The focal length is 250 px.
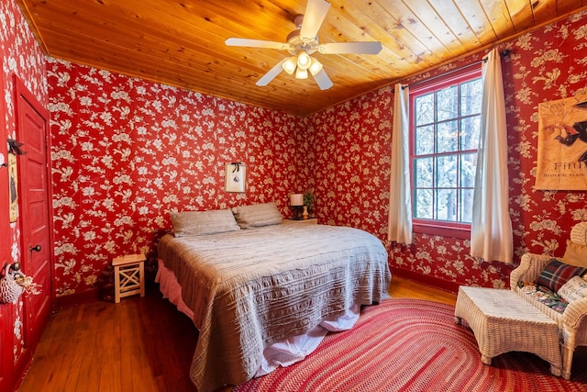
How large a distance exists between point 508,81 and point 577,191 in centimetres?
110

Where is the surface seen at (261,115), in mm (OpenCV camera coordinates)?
(-496, -1265, 3867)

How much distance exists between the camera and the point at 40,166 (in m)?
2.09

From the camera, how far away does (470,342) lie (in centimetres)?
180

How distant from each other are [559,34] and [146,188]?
163 inches

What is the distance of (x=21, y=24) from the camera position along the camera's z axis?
1.72 meters

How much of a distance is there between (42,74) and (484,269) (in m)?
4.55

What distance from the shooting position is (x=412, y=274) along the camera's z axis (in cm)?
301

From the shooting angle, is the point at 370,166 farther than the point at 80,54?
Yes

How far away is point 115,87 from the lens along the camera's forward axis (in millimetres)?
2674

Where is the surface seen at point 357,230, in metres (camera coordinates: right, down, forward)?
(0.70, 0.38, 2.70)

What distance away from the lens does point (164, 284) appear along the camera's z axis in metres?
2.46

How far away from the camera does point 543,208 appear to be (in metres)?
2.10

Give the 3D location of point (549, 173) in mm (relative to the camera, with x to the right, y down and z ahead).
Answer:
(2132, -183, 2053)

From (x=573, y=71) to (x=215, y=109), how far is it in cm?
359

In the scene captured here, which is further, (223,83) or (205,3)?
(223,83)

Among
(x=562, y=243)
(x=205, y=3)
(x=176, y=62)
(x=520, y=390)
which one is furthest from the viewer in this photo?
(x=176, y=62)

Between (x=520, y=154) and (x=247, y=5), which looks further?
(x=520, y=154)

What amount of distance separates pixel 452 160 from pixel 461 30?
4.07 ft

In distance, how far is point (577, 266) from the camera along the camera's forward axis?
5.68 feet

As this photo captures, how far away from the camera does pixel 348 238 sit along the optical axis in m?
2.36

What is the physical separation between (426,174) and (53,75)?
406 centimetres

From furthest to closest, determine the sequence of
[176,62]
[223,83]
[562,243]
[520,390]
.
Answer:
1. [223,83]
2. [176,62]
3. [562,243]
4. [520,390]
